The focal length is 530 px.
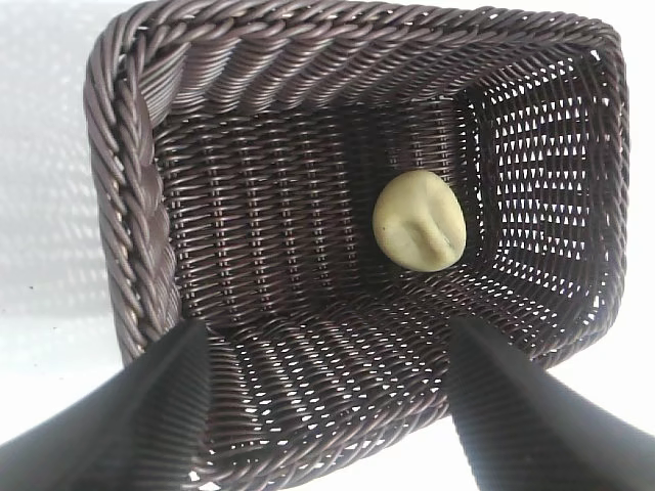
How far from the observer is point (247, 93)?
0.801 feet

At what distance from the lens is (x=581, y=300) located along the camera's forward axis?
0.292 m

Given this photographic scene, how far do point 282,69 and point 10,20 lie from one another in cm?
12.4

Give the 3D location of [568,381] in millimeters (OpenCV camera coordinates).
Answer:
(200, 127, 453)

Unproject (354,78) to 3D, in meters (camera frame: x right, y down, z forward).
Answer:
(0.010, -0.073, 0.252)

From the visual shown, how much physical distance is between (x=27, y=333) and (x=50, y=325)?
0.033 feet

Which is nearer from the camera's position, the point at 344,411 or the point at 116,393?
the point at 116,393

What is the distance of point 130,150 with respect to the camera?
16.7cm

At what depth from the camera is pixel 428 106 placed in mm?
325

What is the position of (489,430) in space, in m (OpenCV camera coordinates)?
(0.030, 0.038, 0.102)

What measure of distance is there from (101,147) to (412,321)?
18.5cm

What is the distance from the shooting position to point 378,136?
0.313 meters

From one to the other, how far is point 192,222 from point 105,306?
0.060m

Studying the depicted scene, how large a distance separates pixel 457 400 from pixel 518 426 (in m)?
0.029

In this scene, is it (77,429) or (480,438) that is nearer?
(77,429)

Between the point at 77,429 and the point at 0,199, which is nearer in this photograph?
the point at 77,429

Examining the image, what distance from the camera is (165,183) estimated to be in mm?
257

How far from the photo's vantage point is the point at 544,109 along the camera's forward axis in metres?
0.300

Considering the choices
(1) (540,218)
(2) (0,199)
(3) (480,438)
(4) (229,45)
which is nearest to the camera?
(3) (480,438)

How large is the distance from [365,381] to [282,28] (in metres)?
0.153

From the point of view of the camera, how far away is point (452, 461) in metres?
0.401

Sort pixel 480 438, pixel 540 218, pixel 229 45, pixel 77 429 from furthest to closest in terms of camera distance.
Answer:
pixel 540 218
pixel 229 45
pixel 480 438
pixel 77 429

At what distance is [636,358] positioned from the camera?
1.635ft
